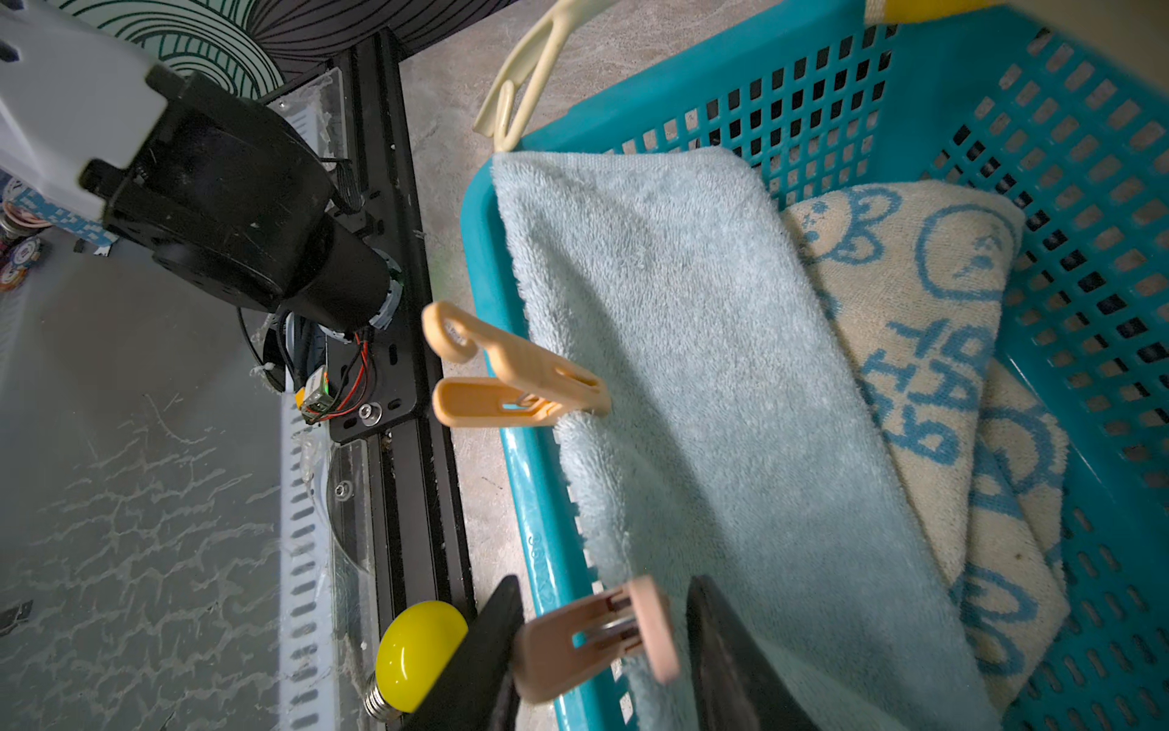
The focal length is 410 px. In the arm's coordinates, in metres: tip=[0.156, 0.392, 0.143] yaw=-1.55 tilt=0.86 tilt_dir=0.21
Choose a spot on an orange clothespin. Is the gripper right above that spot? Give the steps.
Orange clothespin: pixel (542, 387)
Going straight down, the gripper lands at: (597, 595)
Gap right in the picture ~ -0.012 m
Gap up in the picture ~ 0.044 m
Picture right, in the arm's axes = (cos(yaw), sin(yaw)) = (cos(-1.55), sin(-1.55)) = (0.021, -1.000)
Picture up, in the arm's axes = (-sin(yaw), cos(yaw)) = (1.000, 0.021)
Move = gap right * picture right + gap up * picture up = -0.012 * (0.021, -1.000) + 0.044 * (1.000, 0.021) = (0.044, 0.013) m
New position = tip + move = (0.156, 0.392) + (0.044, 0.013) = (0.200, 0.405) m
Length of the move = sqrt(0.044**2 + 0.013**2) = 0.046 m
Lined up (within 0.02 m)? 0.046 >= 0.02, so no
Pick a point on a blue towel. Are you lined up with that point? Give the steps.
Blue towel: pixel (732, 476)
Going straight down, the gripper lands at: (597, 595)
Gap right in the picture ~ 0.039 m
Gap up in the picture ~ 0.032 m
Picture right, in the arm's axes = (cos(yaw), sin(yaw)) = (cos(-1.55), sin(-1.55)) = (0.021, -1.000)
Picture up, in the arm's axes = (-sin(yaw), cos(yaw)) = (1.000, 0.021)
Move = gap right * picture right + gap up * picture up = 0.039 * (0.021, -1.000) + 0.032 * (1.000, 0.021) = (0.033, -0.038) m
New position = tip + move = (0.156, 0.392) + (0.033, -0.038) = (0.189, 0.354) m
Length of the move = sqrt(0.033**2 + (-0.038)**2) = 0.050 m
Lined up (within 0.02 m)? 0.050 >= 0.02, so no
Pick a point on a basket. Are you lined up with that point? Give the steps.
Basket: pixel (972, 100)
Going straight down, the gripper lands at: (597, 595)
Gap right in the picture ~ 0.166 m
Gap up in the picture ~ 0.195 m
Picture right, in the arm's axes = (cos(yaw), sin(yaw)) = (cos(-1.55), sin(-1.55)) = (0.021, -1.000)
Picture up, in the arm's axes = (-sin(yaw), cos(yaw)) = (1.000, 0.021)
Move = gap right * picture right + gap up * picture up = 0.166 * (0.021, -1.000) + 0.195 * (1.000, 0.021) = (0.198, -0.162) m
New position = tip + move = (0.156, 0.392) + (0.198, -0.162) = (0.354, 0.230) m
Length of the move = sqrt(0.198**2 + (-0.162)**2) = 0.256 m
Lined up (within 0.02 m)? 0.256 >= 0.02, so no
